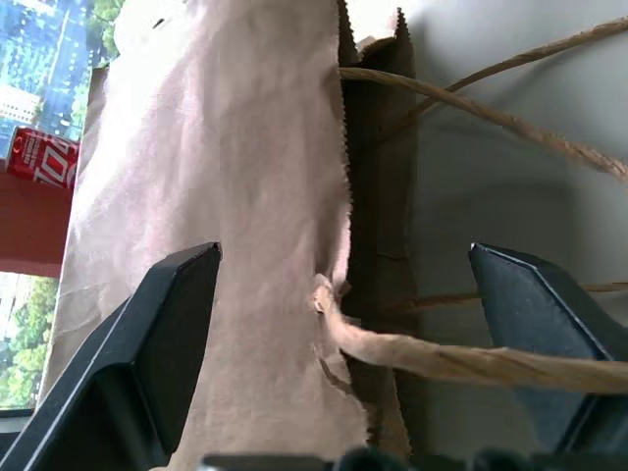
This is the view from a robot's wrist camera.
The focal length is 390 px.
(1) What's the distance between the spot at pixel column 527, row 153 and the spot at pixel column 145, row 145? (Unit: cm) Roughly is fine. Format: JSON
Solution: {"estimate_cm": 15}
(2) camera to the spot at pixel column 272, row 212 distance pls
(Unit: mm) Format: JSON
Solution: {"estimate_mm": 123}
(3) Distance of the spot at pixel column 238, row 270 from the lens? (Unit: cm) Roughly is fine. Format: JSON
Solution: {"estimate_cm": 13}
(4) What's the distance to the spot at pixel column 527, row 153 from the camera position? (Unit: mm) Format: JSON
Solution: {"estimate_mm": 122}
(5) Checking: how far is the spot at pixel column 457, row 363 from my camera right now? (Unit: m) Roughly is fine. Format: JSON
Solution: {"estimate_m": 0.06}
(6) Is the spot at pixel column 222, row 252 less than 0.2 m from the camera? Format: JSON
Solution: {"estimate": true}
